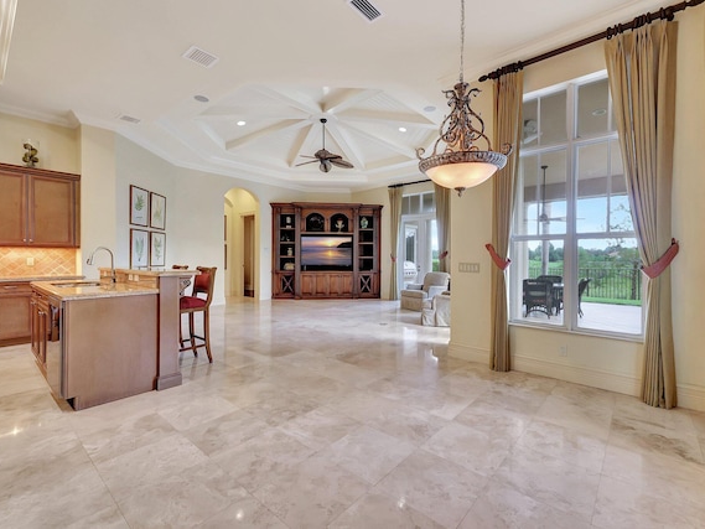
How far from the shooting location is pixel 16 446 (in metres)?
2.38

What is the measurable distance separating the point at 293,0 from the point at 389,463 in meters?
3.71

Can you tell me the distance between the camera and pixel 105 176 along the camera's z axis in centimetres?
570

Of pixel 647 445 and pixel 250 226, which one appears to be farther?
pixel 250 226

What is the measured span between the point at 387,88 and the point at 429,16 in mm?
1515

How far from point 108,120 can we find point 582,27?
652 cm

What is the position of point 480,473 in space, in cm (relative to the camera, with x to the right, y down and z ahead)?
(75, 123, 198)

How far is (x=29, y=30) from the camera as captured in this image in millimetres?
3524

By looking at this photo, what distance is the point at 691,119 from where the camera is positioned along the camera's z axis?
8.91ft

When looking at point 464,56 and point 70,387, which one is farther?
point 464,56

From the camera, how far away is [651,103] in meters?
2.81

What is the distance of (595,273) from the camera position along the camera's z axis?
340 cm

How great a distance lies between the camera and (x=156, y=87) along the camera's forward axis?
183 inches

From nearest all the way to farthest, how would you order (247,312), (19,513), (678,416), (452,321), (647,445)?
(19,513) < (647,445) < (678,416) < (452,321) < (247,312)

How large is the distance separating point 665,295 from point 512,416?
1707 millimetres

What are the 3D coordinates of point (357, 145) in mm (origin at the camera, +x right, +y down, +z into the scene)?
(135, -2848, 8190)

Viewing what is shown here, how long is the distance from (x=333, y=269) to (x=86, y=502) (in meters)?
8.59

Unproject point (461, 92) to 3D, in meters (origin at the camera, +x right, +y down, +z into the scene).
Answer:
(0.88, -1.39, 2.72)

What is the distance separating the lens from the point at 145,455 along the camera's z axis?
7.36ft

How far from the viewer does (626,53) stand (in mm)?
2980

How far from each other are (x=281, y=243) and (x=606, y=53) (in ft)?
27.8

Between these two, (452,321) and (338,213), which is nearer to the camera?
(452,321)

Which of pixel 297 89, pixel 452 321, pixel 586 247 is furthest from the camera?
pixel 297 89
